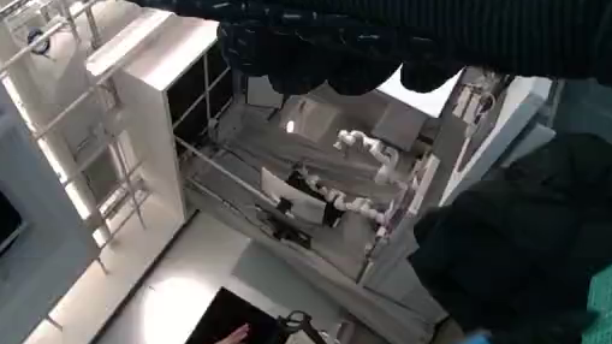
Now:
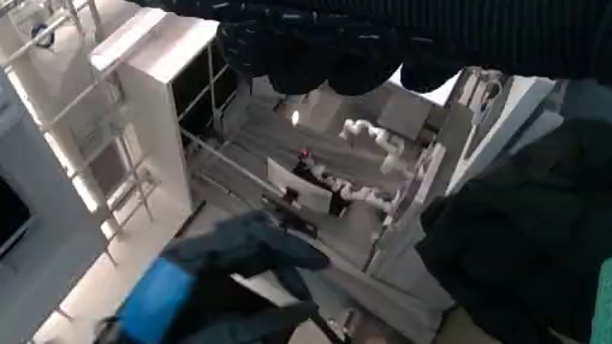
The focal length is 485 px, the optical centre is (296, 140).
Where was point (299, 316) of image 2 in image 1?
[291, 327]
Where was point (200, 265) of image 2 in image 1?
moved
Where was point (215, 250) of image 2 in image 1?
moved
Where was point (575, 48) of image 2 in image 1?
on the gripper
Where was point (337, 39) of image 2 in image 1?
on the gripper
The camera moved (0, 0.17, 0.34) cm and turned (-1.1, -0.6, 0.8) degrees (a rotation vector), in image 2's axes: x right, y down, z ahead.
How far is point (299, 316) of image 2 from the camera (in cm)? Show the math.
Match in image 1: (291, 327)
Lens distortion: small
Without the rotation = (291, 327) rotated by (1.1, 0.6, -0.8) degrees = (299, 316)
Disparity in x = 299 - 299 = 0 px, too small to triangulate
Estimated depth: about 31.0 cm
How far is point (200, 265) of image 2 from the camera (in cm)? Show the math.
Match in image 1: it moved, so can't triangulate
Estimated depth: about 29.8 cm
